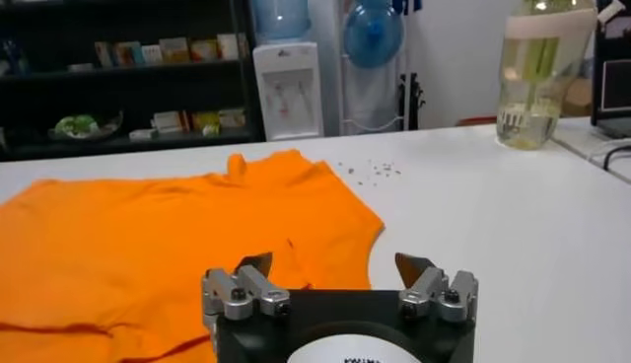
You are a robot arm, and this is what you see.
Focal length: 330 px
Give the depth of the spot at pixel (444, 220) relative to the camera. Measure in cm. Roughly 37.5 cm.
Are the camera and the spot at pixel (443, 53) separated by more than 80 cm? Yes.
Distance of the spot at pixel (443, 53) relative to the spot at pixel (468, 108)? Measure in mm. Roughly 377 mm.
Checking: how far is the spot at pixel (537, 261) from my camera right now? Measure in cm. Roughly 30.6 cm.
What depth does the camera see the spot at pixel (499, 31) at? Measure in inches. Roughly 69.4 in.
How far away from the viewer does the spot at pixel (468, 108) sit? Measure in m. Roughly 1.959 m.
